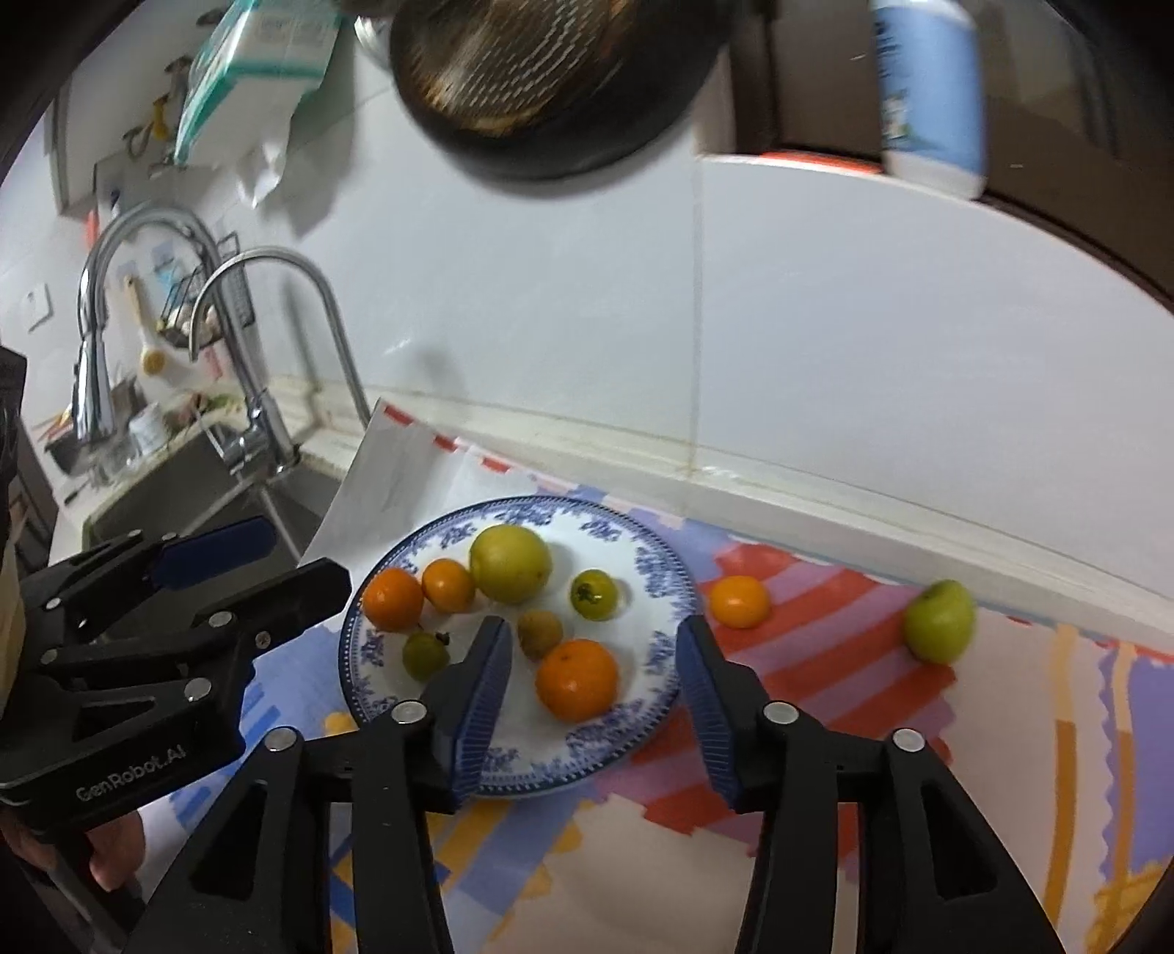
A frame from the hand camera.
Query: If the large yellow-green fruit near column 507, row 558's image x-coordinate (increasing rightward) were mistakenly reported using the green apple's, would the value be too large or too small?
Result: too large
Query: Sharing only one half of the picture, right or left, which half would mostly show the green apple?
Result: right
